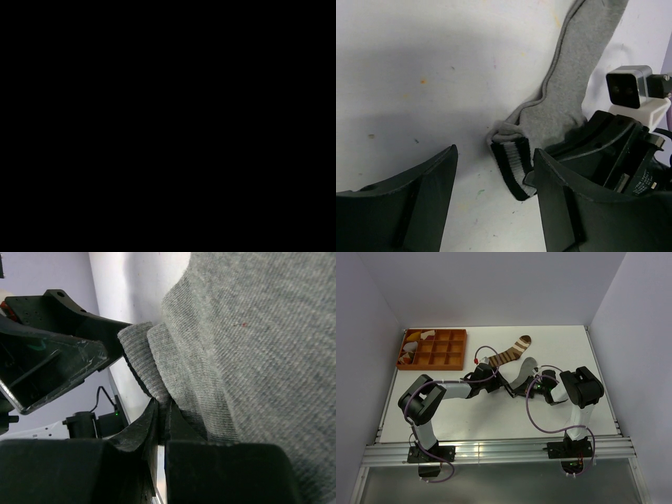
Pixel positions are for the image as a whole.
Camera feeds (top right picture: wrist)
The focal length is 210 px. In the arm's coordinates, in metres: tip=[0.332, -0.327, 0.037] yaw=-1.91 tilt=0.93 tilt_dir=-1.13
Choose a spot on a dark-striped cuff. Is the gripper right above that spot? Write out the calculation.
Dark-striped cuff: at (513, 167)
Where the gripper would land: (475, 142)
Error right in the picture ≈ 0.023 m
Error up in the picture ≈ -0.021 m
Picture right, in the arm's axes = (cos(yaw), sin(yaw)) = (cos(-1.91), sin(-1.91)) = (-0.333, -0.943)
Picture up, in the arm's axes = (-sin(yaw), cos(yaw)) = (0.943, -0.333)
Move = error right × picture right + error up × picture up = 0.023 × (-0.333, -0.943) + (-0.021) × (0.943, -0.333) = (-0.027, -0.015) m
Goal = tip + move = (0.332, -0.327) + (-0.027, -0.015) = (0.305, -0.342) m
Length of the move = √((-0.027)² + (-0.015)²) = 0.031 m
Lined up (within 0.02 m)? 0.031 ≥ 0.02, so no
